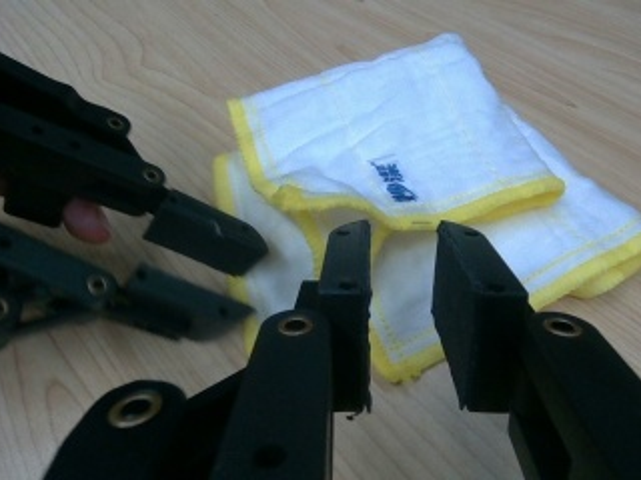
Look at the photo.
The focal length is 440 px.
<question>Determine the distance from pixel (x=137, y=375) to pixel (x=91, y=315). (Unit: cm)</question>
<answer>Estimated: 4.3cm.</answer>
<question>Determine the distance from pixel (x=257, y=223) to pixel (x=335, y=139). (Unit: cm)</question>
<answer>Estimated: 4.9cm.</answer>
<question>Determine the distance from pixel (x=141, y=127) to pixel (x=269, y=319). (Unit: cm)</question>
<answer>Estimated: 21.8cm.</answer>
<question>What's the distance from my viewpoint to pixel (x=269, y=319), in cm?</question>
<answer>Looks like 7.3cm.</answer>
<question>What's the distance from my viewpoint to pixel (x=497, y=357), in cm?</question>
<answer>Depth: 7.4cm.</answer>
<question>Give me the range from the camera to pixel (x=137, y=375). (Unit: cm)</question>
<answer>Somewhere near 16.8cm.</answer>
